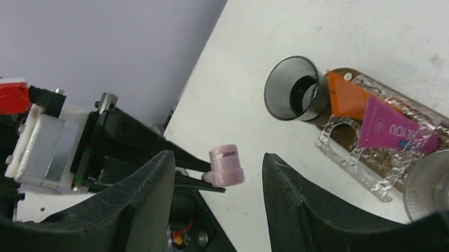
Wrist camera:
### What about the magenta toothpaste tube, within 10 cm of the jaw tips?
no

